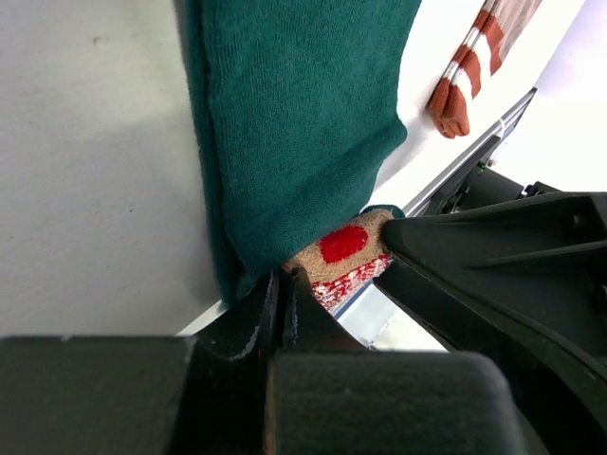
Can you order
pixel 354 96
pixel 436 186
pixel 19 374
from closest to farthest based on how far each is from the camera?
pixel 19 374 < pixel 354 96 < pixel 436 186

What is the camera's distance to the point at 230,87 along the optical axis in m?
0.084

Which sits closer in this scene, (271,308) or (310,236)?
(271,308)

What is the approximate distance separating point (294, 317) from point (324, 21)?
77 mm

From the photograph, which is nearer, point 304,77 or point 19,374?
point 19,374

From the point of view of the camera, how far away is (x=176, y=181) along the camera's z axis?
9.0 centimetres

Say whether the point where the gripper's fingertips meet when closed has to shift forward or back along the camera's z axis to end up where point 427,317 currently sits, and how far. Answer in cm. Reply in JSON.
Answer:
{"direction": "forward", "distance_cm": 2.4}

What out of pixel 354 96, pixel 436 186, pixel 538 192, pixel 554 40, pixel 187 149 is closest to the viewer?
pixel 187 149

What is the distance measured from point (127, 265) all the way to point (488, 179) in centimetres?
43.1

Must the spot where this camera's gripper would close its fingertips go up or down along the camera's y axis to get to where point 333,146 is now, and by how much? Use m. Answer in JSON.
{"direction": "up", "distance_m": 0.049}

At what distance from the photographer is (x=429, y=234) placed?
15.4 centimetres

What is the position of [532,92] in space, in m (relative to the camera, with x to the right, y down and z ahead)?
(0.373, -0.222, 0.593)

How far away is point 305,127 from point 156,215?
5.3 centimetres

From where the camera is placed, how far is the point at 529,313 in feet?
0.430

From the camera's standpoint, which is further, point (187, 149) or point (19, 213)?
point (187, 149)

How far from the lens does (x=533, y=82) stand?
1.762 feet

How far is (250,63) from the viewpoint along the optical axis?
85mm

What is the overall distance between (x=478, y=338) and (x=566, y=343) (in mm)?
51

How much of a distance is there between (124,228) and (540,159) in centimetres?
74.5

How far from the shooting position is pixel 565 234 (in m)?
0.148

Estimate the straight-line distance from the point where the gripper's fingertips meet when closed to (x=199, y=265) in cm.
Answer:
4.1

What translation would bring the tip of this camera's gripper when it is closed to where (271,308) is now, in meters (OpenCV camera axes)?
(-0.002, 0.003, -0.052)

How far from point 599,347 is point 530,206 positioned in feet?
0.181

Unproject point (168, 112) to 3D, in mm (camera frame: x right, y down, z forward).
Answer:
(-28, -24, 77)

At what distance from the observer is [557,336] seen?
12.0cm

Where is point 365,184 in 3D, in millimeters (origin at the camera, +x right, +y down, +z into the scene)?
(28, -20, 162)

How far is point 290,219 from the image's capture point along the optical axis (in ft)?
0.439
